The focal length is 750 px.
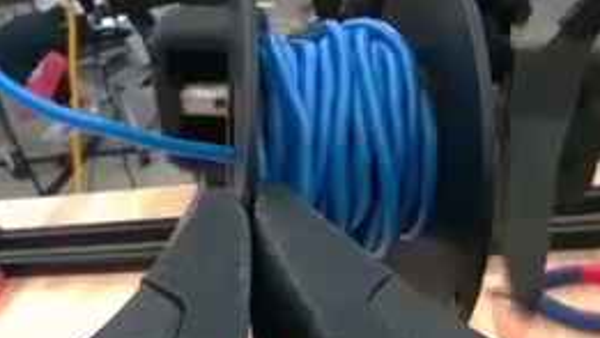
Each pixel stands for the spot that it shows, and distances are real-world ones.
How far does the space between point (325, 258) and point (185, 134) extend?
0.565 feet

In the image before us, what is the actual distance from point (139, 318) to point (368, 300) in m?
0.02

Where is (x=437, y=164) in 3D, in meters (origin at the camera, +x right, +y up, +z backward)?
(0.024, 0.001, -0.138)

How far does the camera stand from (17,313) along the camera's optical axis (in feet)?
2.51

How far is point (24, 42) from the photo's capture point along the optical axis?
2.61 m

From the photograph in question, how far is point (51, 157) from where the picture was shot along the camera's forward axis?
118.42 inches

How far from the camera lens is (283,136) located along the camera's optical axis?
0.13 metres

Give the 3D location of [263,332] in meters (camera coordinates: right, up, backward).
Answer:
(-0.005, -0.019, -0.089)

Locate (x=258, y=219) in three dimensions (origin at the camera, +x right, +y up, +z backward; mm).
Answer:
(-5, -6, -90)

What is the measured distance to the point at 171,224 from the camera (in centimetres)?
85.3

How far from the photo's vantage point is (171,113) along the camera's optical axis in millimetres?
245

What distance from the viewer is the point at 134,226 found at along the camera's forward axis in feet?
2.83

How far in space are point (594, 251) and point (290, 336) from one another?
65.8 centimetres

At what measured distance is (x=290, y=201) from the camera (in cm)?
9.6

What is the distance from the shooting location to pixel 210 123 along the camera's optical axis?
24.2 centimetres
